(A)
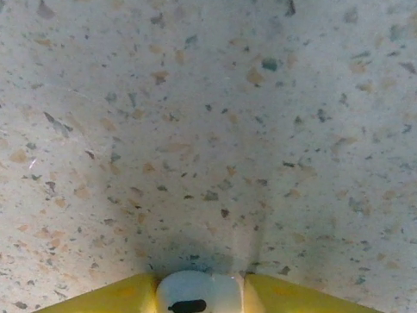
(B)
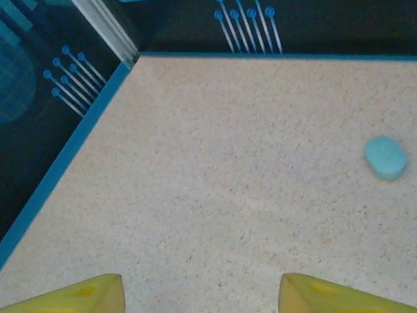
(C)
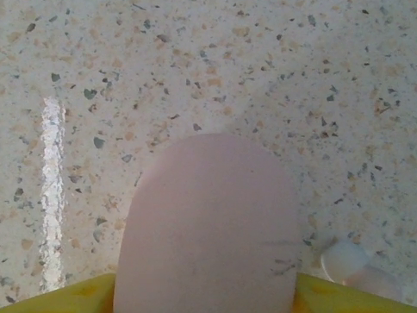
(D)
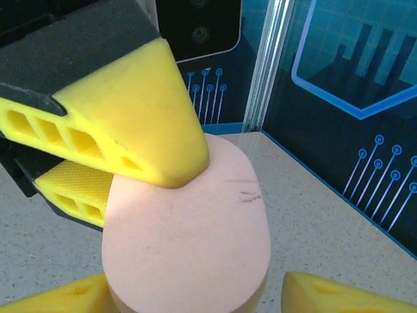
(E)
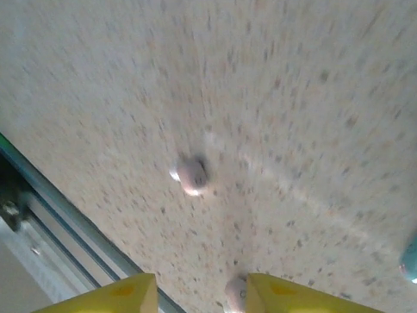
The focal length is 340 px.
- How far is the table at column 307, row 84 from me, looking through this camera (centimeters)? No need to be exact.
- around 16 cm
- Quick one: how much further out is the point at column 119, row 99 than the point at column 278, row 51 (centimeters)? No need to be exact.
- around 7 cm
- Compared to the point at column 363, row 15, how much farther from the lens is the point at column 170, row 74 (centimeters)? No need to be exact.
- around 6 cm
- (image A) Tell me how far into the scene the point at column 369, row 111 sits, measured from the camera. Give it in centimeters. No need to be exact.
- around 7 cm
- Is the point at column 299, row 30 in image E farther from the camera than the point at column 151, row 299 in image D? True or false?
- true
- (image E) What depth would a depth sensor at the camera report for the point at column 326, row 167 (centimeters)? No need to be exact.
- around 17 cm
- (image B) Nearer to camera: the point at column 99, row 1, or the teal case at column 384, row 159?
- the teal case at column 384, row 159
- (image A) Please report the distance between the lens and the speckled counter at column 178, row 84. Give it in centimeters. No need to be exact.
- around 7 cm
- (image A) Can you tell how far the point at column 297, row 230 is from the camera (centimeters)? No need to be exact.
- around 8 cm
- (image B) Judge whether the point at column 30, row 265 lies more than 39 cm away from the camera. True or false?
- true
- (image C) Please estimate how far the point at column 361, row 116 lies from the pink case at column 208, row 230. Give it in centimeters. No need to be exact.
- around 7 cm
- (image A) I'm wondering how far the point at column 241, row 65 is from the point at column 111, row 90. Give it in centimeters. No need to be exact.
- around 3 cm
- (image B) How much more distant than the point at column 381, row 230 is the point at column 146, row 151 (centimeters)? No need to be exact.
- around 25 cm
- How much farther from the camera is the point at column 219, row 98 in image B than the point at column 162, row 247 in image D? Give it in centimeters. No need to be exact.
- 59 cm
